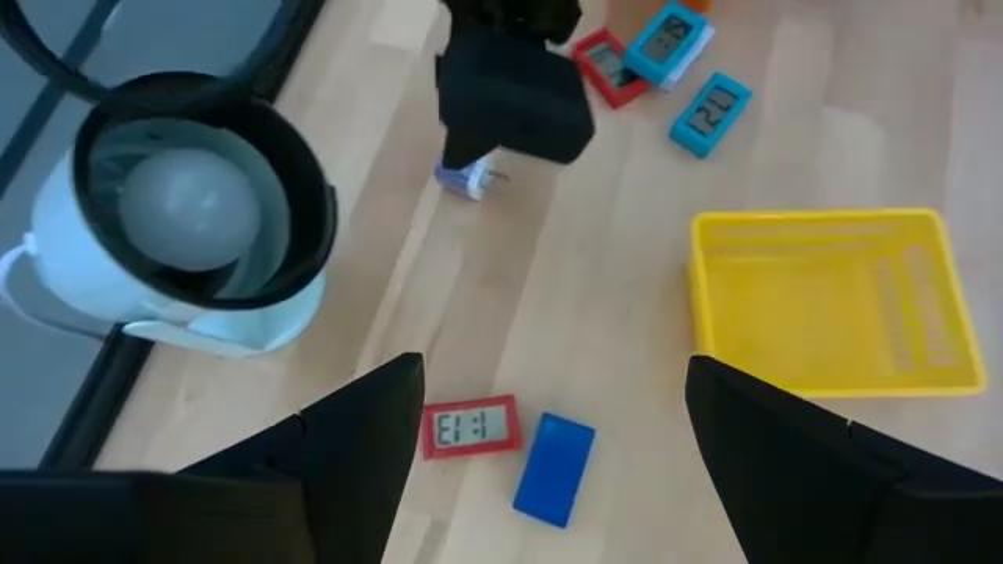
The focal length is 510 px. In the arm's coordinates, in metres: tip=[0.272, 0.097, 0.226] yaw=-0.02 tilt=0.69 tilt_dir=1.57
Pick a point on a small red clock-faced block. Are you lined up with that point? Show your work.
Small red clock-faced block: pixel (470, 426)
Going straight down, the gripper lands at: (531, 435)
Offset right in the image: about -0.039 m
Offset up in the image: about 0.004 m
Image right, in the arm's axes = (cos(yaw), sin(yaw)) = (cos(-0.02), sin(-0.02)) = (1.000, -0.020)
Image up, in the arm's axes = (-sin(yaw), cos(yaw)) = (0.020, 1.000)
Move = offset right * image right + offset up * image up = -0.039 * (1.000, -0.020) + 0.004 * (0.020, 1.000) = (-0.039, 0.005) m
Goal = tip + move = (0.272, 0.097) + (-0.039, 0.005) = (0.233, 0.102) m
Length of the move = sqrt((-0.039)^2 + 0.005^2) = 0.039 m
Lined up (within 0.02 m)? 0.039 >= 0.02, so no
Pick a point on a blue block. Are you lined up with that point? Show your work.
Blue block: pixel (554, 467)
Going straight down, the gripper lands at: (531, 435)
Offset right in the image: about 0.012 m
Offset up in the image: about -0.021 m
Image right, in the arm's axes = (cos(yaw), sin(yaw)) = (cos(-0.02), sin(-0.02)) = (1.000, -0.020)
Image up, in the arm's axes = (-sin(yaw), cos(yaw)) = (0.020, 1.000)
Move = offset right * image right + offset up * image up = 0.012 * (1.000, -0.020) + (-0.021) * (0.020, 1.000) = (0.012, -0.021) m
Goal = tip + move = (0.272, 0.097) + (0.012, -0.021) = (0.284, 0.076) m
Length of the move = sqrt(0.012^2 + (-0.021)^2) = 0.024 m
Lined up (within 0.02 m)? 0.024 >= 0.02, so no
